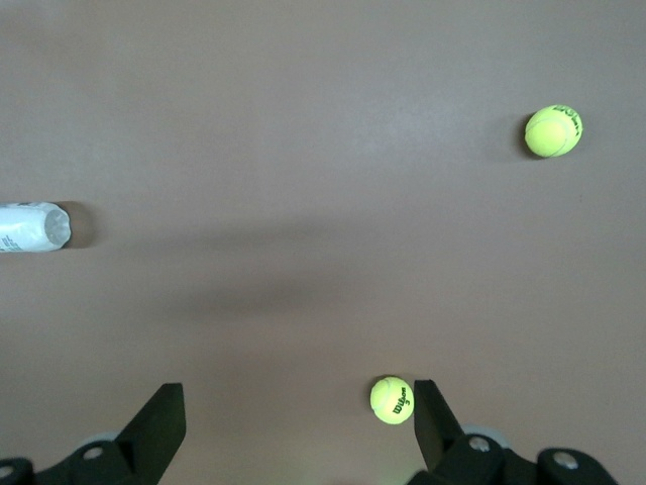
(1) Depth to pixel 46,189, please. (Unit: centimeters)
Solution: about 60.4 cm
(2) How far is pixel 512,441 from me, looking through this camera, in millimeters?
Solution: about 651 mm
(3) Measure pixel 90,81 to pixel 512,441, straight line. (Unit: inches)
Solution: about 34.4 in
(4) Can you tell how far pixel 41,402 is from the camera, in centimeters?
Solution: about 68.0 cm
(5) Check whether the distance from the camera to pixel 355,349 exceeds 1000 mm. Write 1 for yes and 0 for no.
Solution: 0
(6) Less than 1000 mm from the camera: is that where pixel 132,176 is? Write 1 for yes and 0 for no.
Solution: 1
